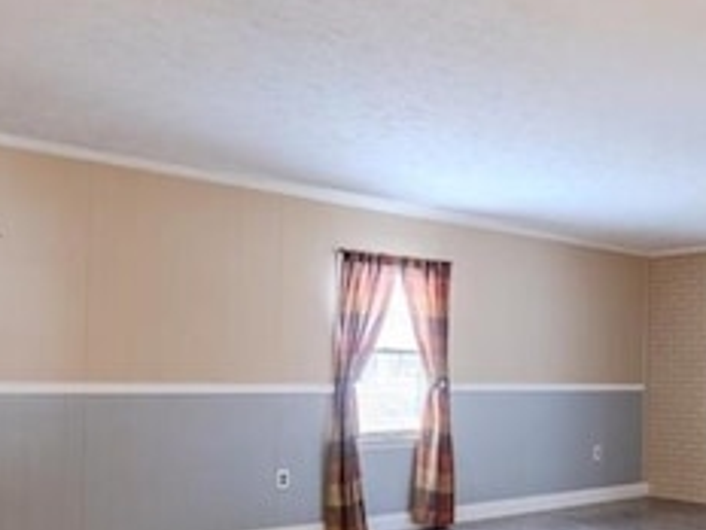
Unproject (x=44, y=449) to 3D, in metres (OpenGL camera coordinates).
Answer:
(-1.74, -1.12, -5.75)

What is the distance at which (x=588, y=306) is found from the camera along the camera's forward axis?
27.4 ft

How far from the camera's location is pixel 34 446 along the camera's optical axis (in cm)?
573

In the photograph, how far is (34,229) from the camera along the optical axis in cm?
589

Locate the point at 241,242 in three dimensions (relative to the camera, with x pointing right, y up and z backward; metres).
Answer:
(-0.69, 0.12, -6.54)

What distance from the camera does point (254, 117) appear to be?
16.4 ft

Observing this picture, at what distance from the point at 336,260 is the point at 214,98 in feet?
7.66

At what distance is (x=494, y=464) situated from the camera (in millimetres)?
7531

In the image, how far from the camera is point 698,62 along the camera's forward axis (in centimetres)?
363

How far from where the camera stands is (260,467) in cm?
643

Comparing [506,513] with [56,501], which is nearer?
[56,501]

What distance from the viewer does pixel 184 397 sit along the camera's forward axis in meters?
6.22

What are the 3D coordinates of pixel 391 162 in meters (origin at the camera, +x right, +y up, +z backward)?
(0.28, 0.62, -5.80)

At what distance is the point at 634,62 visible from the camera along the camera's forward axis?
3.70m

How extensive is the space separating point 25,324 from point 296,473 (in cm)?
197

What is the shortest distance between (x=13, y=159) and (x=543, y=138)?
10.1 feet

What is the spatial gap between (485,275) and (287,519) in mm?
2632

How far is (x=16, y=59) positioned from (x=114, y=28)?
71cm

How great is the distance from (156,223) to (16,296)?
0.93m
